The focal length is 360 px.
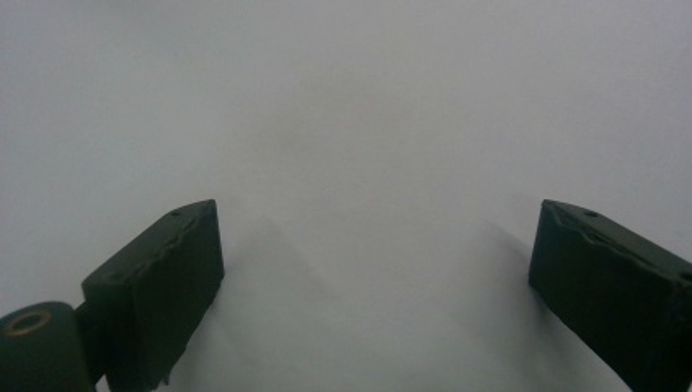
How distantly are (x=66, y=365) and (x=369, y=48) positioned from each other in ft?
0.44

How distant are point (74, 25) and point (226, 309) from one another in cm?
14.4

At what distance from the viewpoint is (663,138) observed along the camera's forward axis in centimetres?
12.0

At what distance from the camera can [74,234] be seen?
0.10 meters

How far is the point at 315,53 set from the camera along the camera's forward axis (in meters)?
0.14

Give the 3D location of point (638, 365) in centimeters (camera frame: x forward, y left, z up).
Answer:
(6.1, -5.1, -2.9)

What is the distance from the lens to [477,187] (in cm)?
11.1

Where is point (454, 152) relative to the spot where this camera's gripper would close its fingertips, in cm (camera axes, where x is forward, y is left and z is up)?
(0.5, -2.7, 2.1)

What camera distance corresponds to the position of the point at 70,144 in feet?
0.39

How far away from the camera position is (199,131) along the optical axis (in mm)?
122

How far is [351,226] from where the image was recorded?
0.10 m

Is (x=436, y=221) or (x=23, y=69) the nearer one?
(x=436, y=221)

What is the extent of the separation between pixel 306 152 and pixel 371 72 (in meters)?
0.04

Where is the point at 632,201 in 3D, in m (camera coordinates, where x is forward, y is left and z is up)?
(0.109, -0.089, -0.002)

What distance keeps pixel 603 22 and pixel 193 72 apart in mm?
171

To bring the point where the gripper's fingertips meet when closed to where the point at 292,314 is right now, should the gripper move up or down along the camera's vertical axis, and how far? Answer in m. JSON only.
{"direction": "down", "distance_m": 0.026}

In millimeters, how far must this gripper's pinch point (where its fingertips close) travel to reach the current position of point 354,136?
29

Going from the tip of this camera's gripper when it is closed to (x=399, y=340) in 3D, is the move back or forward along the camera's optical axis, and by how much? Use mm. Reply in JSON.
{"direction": "back", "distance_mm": 22}

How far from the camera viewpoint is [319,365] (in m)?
0.09

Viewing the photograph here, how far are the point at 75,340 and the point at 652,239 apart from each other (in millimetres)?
140

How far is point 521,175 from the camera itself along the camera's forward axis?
0.11m

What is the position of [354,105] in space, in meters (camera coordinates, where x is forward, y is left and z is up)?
(0.127, -0.003, 0.032)

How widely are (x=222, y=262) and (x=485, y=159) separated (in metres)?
0.09

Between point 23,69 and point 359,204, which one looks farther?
point 23,69
